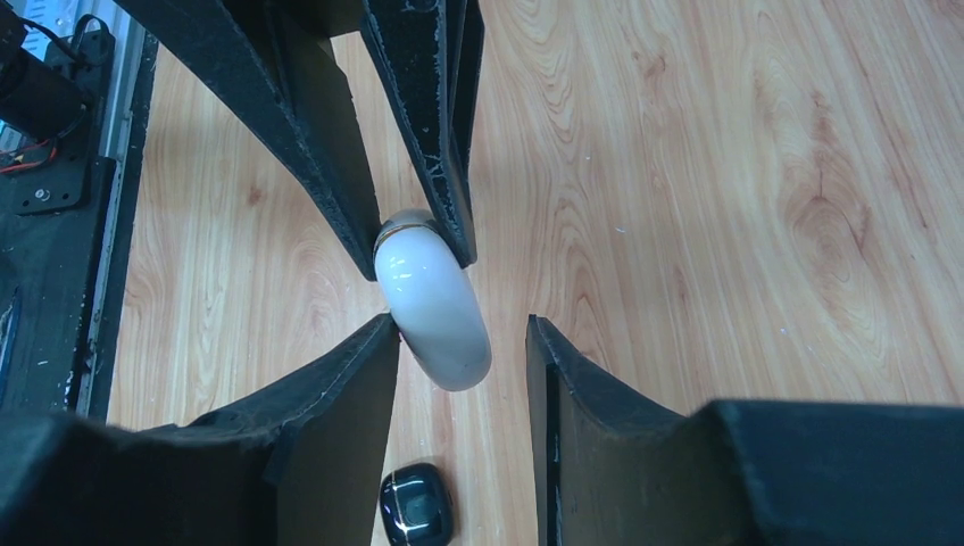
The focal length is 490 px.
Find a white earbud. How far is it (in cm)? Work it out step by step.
Pixel: (423, 279)
Endpoints: (393, 215), (470, 387)
Size in pixels = √((470 - 393)² + (387 - 215)²) = 188 px
True size ≈ 5.3 cm
Depth = focal length × true size / size in pixels = 490 × 5.3 / 188 = 13.8 cm
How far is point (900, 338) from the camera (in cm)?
31.0
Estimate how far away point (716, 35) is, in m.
0.396
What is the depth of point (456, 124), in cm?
13.3
